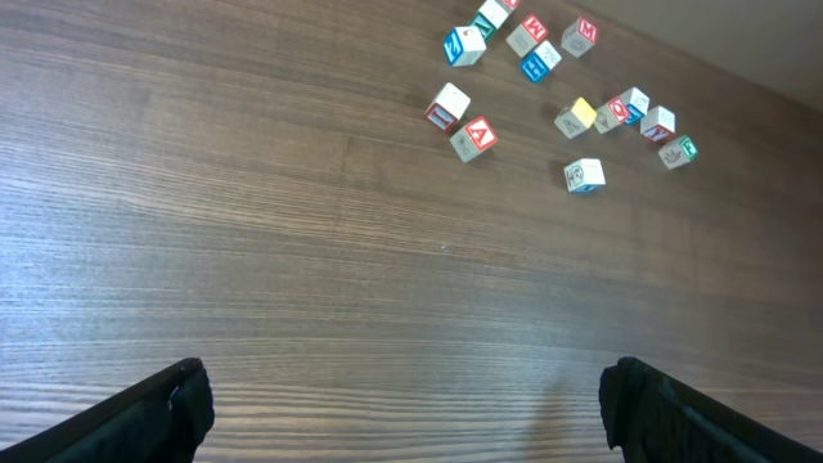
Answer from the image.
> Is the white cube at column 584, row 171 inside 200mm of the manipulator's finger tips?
no
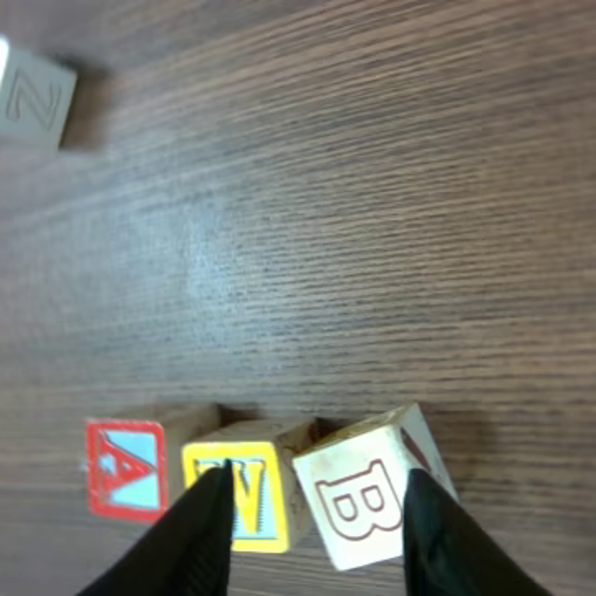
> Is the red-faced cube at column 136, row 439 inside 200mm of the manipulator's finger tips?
yes
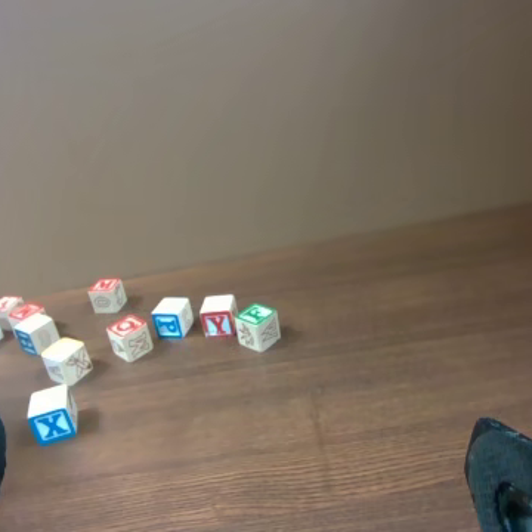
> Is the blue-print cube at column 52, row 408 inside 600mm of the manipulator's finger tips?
yes
